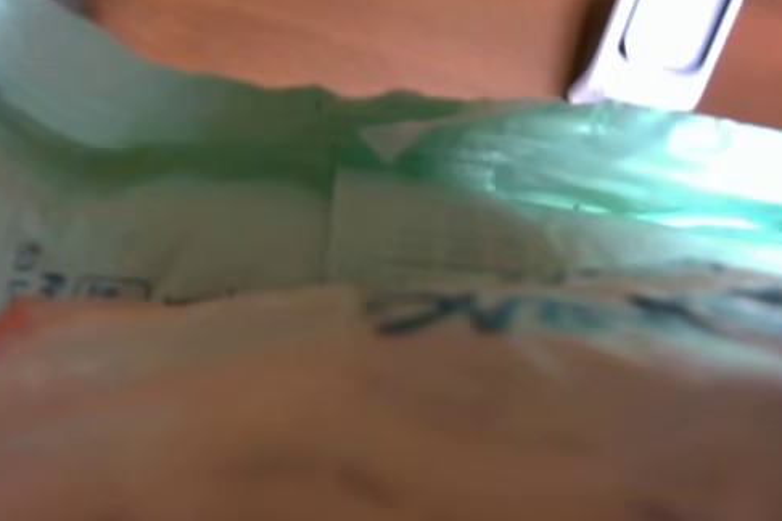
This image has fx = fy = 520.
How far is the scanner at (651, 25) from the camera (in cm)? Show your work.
Actual span ≈ 9.4 cm
Endpoints: (612, 6), (718, 57)
Span in pixels = √((718 - 612)² + (57 - 6)²) = 118 px
Depth = focal length × actual span / span in pixels = 520 × 9.4 / 118 = 41.4 cm
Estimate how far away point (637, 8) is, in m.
0.393
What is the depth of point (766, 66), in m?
0.484
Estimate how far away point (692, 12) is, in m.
0.394
